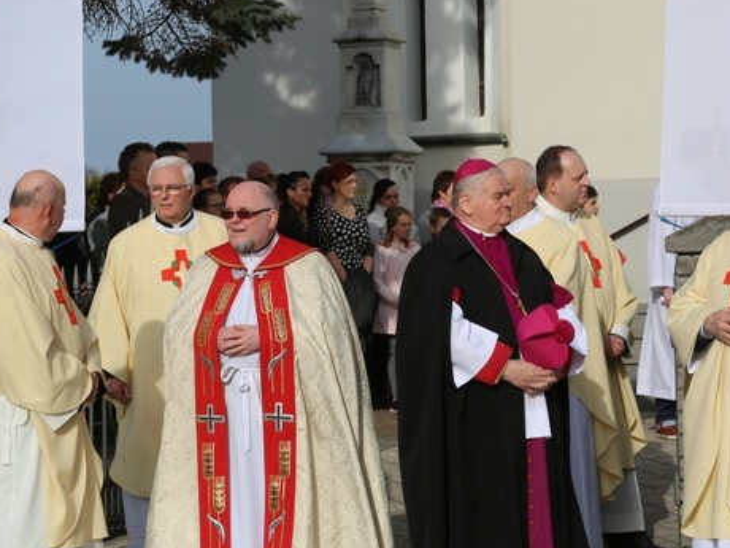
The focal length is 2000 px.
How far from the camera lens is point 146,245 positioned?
9.85m

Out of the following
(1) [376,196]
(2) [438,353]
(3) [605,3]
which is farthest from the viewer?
(3) [605,3]

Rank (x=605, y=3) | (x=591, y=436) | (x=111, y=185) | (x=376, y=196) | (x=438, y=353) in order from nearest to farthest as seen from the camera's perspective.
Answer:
1. (x=438, y=353)
2. (x=591, y=436)
3. (x=111, y=185)
4. (x=376, y=196)
5. (x=605, y=3)

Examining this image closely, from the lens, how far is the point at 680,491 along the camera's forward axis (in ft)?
33.5

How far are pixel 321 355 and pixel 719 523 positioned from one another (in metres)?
1.75

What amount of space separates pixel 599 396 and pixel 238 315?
2167 mm

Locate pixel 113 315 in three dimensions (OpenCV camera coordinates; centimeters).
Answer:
(-123, 20, 977)

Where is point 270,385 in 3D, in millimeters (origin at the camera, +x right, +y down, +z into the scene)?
(-392, 462, 8290)

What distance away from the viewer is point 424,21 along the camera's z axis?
23.5 meters

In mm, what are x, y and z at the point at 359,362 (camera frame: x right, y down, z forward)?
(-24, 376, 8445)

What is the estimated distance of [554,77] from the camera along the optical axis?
2183 cm

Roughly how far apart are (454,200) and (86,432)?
180 cm

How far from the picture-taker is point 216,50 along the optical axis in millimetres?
17424

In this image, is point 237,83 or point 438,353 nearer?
point 438,353

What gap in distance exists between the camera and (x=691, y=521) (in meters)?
8.11

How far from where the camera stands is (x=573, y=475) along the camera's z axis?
31.0 feet

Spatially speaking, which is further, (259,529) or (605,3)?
(605,3)

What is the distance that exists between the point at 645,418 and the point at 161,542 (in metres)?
8.24

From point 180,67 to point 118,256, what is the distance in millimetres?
7905

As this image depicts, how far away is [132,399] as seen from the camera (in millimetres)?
9816

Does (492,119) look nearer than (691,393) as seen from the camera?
No

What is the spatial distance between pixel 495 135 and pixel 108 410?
1195cm

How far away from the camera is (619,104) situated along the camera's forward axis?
21385 mm
